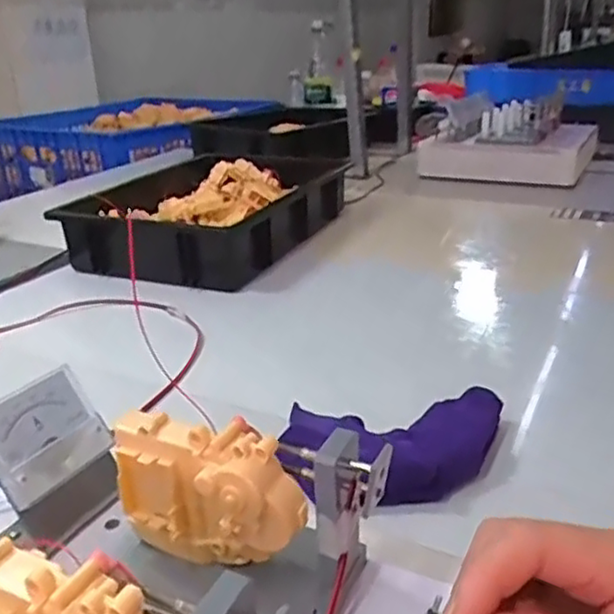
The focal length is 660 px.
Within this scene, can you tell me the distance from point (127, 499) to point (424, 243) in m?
1.288

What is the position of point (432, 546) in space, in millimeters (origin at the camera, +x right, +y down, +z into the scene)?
(91, 174, 481)

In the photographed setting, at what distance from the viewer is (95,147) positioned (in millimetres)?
1794

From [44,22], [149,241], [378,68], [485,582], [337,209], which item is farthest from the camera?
[44,22]

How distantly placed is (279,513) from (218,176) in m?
1.042

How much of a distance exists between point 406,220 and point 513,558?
1304mm

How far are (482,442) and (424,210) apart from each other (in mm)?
1000

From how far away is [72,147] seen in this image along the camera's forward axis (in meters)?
1.809

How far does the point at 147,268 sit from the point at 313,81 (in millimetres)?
1407

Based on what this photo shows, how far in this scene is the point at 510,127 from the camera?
1.600 m

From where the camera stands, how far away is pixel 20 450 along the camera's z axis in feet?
1.149

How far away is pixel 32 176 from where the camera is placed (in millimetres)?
1929

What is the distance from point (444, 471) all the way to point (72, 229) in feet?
2.186

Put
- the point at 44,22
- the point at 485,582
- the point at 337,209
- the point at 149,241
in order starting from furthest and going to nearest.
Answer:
the point at 44,22 → the point at 337,209 → the point at 149,241 → the point at 485,582

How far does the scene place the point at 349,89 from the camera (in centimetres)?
150.0

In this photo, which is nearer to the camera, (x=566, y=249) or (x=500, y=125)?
(x=566, y=249)

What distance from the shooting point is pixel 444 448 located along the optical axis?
0.496 m

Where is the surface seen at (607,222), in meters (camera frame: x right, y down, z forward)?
(0.538, -0.152, 1.188)

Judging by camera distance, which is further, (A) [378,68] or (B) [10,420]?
(A) [378,68]

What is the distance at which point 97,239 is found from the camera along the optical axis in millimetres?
951

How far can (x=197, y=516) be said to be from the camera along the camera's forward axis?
12.72 inches

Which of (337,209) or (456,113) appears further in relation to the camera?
(456,113)

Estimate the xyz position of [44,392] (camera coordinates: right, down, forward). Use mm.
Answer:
(-147, 48, 372)
